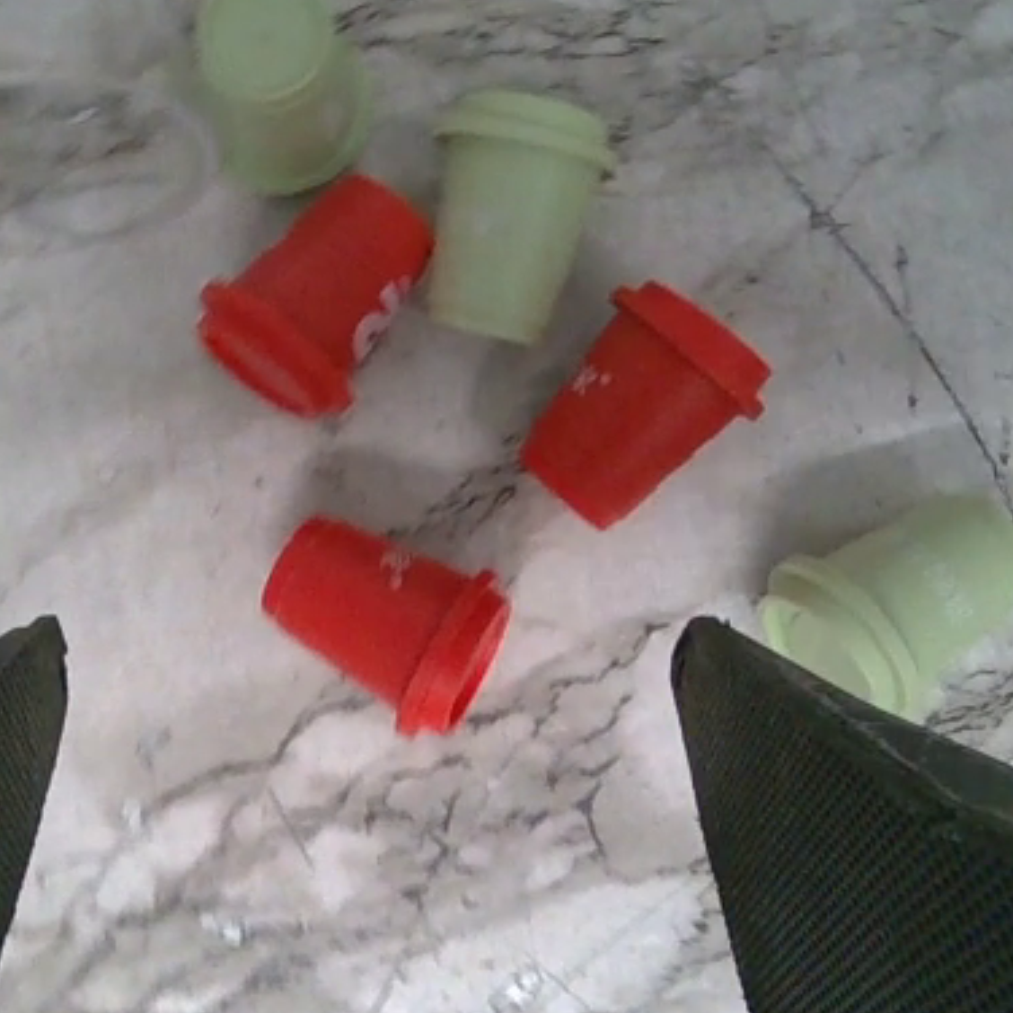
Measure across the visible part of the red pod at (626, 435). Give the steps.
Physical size ≈ 4.3 cm
Opposite edges: (573, 507), (714, 319)
Size in the image = √((714 − 573)² + (507 − 319)²) = 235 px
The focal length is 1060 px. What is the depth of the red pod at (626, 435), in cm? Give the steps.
Distance = focal length × physical size / size in the image = 1060 × 4.3 / 235 = 19.4 cm
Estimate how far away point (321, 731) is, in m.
0.229
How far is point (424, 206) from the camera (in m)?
0.228
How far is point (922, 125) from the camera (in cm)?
22.1
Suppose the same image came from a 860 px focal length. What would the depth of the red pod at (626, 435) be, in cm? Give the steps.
Distance = focal length × physical size / size in the image = 860 × 4.3 / 235 = 15.7 cm
